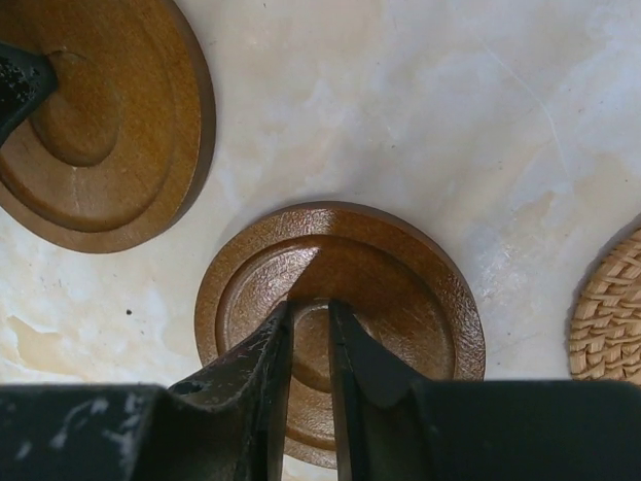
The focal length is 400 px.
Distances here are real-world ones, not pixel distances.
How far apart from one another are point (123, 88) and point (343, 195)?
8.5 cm

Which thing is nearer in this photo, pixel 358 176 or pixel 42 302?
pixel 358 176

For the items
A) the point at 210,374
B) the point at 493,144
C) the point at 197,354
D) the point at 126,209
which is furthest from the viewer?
the point at 197,354

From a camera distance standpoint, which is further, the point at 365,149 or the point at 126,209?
the point at 126,209

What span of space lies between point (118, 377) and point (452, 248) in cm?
16.8

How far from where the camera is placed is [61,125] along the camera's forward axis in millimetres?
153

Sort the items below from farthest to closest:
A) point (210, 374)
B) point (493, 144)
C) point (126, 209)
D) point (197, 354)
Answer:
point (197, 354), point (126, 209), point (493, 144), point (210, 374)

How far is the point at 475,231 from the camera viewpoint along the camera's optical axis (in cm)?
13.5

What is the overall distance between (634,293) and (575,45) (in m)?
0.08

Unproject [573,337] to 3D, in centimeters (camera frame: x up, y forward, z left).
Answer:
(-3.3, 13.4, -8.5)

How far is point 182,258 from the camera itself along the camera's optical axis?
0.17 metres

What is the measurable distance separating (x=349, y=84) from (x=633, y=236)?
9.9 cm

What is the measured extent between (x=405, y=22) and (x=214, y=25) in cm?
6.2

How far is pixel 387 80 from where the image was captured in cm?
12.6

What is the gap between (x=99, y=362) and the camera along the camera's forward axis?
7.68 inches

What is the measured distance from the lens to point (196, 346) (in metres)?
0.18

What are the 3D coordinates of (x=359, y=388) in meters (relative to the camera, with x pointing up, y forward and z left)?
(-0.024, 0.065, -0.006)

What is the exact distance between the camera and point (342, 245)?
0.14 metres

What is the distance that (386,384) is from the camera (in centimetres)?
6.8

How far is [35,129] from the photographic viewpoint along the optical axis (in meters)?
0.16

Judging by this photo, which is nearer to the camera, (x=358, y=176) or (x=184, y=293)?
(x=358, y=176)

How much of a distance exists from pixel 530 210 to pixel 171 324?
0.15 meters

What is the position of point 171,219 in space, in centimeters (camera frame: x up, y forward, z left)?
(0.8, 15.3, 5.7)
